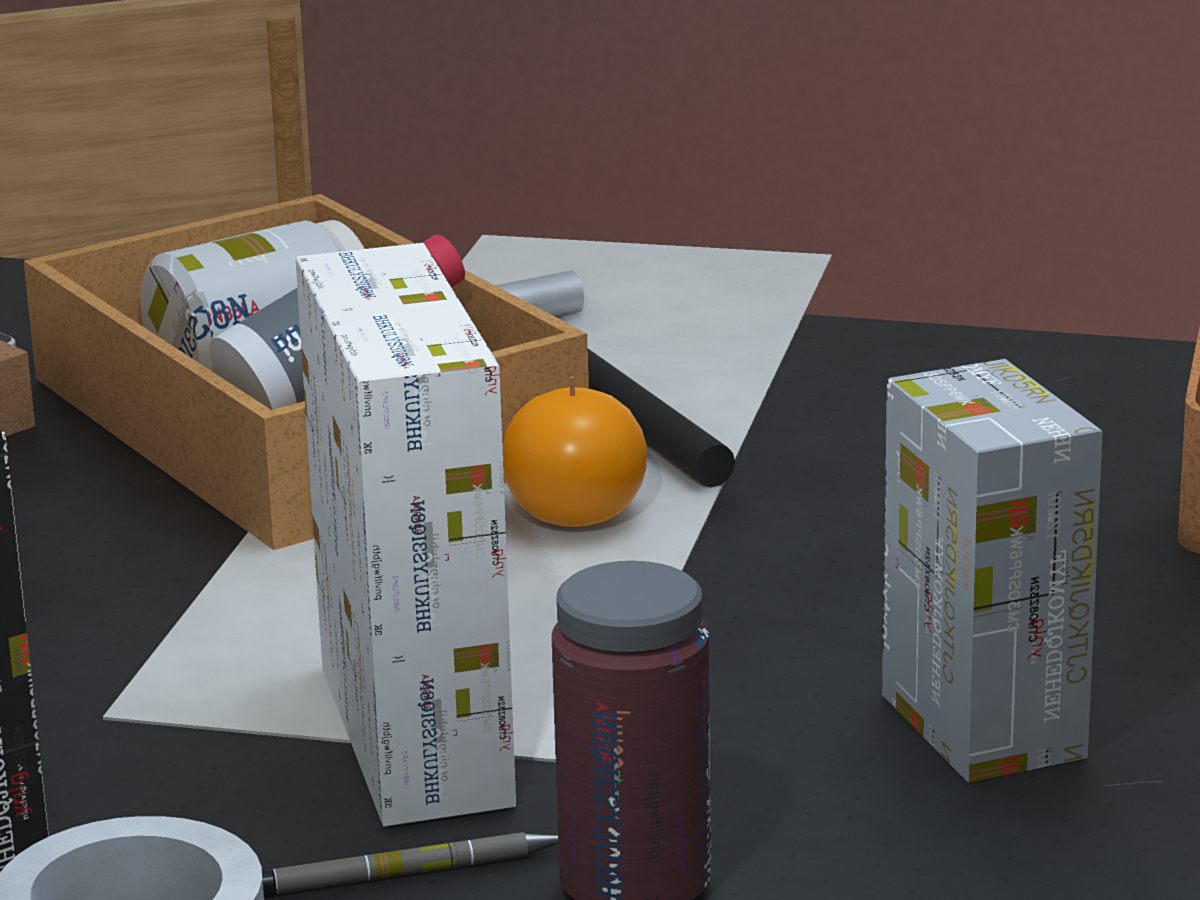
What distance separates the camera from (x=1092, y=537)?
136.1cm

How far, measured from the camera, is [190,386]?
1666mm

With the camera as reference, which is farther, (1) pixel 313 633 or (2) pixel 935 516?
(1) pixel 313 633

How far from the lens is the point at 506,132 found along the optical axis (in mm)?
5311

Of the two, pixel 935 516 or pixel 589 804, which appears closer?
pixel 589 804

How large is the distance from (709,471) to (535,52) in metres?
4.15

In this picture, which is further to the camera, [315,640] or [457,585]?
[315,640]

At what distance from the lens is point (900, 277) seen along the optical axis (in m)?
4.61

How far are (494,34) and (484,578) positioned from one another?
15.189 ft

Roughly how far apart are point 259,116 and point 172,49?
110mm

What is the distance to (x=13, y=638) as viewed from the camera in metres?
1.29

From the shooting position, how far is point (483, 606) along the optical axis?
133.1 cm

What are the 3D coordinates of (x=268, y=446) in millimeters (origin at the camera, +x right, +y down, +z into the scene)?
(-172, -2, 1604)

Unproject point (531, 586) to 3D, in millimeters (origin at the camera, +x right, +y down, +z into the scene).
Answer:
(-35, 70, 1580)

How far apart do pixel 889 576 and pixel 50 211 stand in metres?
1.67

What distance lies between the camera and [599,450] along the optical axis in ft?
5.27

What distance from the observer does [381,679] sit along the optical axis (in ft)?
4.37

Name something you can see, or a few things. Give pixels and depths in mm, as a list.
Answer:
- pen (403, 862): 1321 mm
